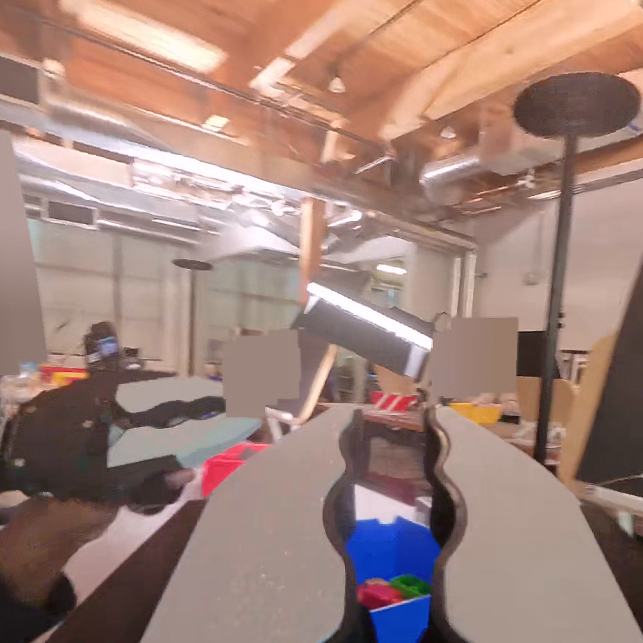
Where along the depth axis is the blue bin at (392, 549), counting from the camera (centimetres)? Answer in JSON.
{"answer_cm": 64.7}
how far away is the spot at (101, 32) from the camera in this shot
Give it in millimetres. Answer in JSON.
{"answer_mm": 5086}
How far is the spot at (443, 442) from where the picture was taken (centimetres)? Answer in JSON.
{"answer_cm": 10.6}
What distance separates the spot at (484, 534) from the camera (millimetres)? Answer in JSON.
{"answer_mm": 79}
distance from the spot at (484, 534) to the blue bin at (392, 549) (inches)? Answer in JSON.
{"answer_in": 24.9}
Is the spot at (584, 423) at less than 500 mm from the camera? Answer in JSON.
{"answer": false}
